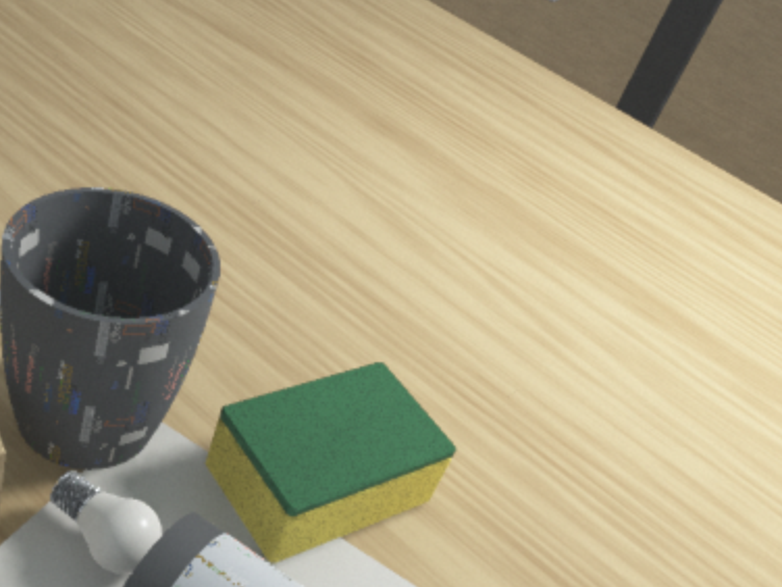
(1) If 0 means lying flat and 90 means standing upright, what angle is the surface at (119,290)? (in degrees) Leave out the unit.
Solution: 83
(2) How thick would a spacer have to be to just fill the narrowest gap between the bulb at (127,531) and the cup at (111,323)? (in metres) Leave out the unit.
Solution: 0.012
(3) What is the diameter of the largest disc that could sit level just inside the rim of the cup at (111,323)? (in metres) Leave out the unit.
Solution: 0.084
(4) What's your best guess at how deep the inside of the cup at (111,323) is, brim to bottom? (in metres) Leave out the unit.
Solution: 0.098
